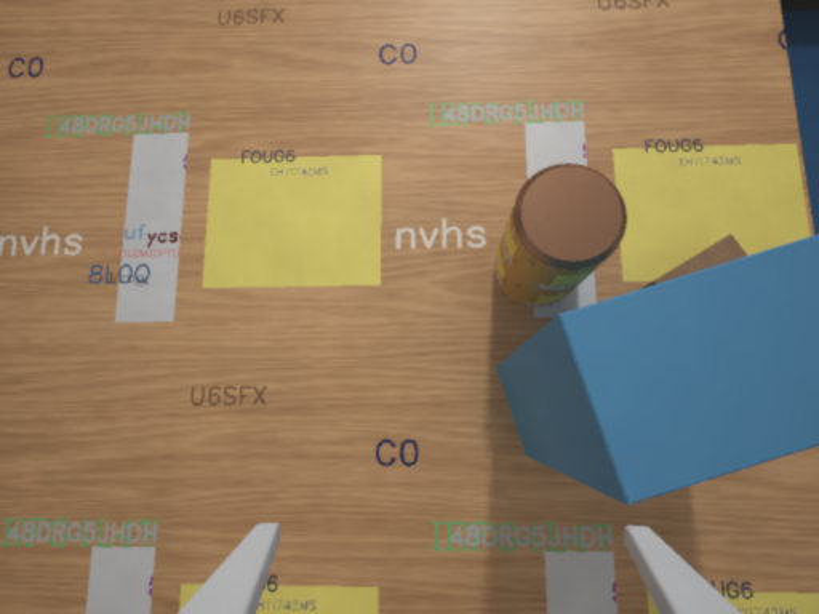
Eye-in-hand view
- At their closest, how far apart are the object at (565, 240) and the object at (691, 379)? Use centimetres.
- About 3cm.
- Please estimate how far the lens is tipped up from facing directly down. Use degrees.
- About 11 deg.
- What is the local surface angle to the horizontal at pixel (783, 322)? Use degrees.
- About 0 deg.
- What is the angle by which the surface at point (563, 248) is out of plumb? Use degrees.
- About 90 deg.
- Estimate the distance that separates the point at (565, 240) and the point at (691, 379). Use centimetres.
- About 14cm.
